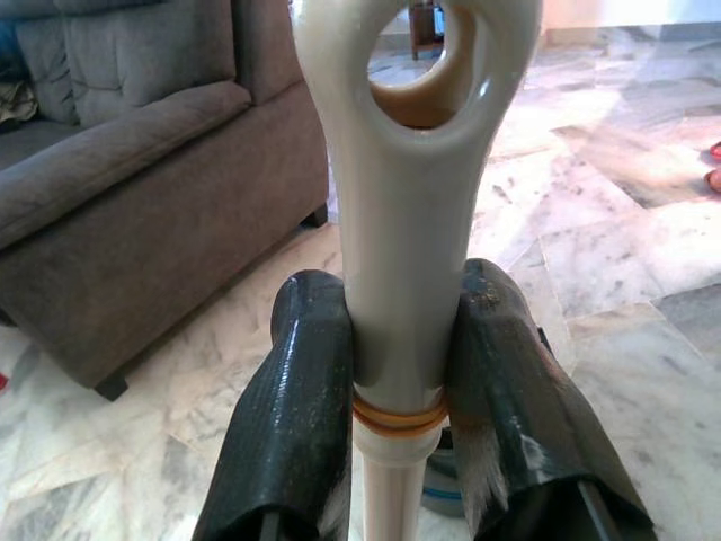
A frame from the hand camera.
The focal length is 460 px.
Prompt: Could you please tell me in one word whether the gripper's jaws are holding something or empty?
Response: Holding

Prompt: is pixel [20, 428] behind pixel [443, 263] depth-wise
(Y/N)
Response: Y

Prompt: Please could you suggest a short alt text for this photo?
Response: Gripper holding a cream handle near a sofa

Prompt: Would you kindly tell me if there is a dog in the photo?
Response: No, there is no dog in the photo.

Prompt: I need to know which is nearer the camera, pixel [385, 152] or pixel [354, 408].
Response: pixel [385, 152]

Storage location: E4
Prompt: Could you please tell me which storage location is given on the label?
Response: The storage location given is E4.

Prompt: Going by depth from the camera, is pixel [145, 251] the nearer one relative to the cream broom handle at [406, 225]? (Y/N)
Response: N

